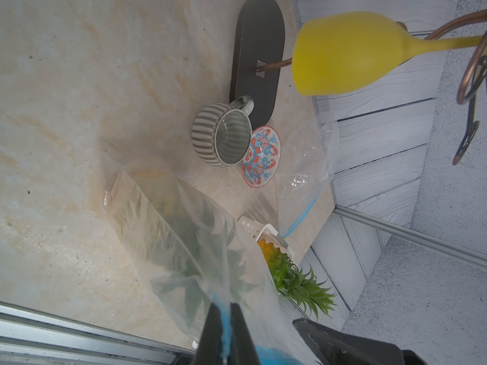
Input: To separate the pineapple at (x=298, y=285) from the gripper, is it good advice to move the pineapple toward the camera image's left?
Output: no
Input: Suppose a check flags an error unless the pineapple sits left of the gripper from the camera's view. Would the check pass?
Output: no
